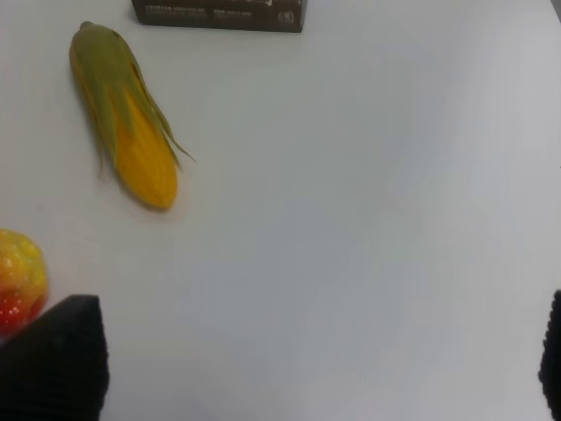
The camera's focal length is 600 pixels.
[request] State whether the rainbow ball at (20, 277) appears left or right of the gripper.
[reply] Left!
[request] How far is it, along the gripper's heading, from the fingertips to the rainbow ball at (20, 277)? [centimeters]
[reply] 18.8 cm along the approach axis.
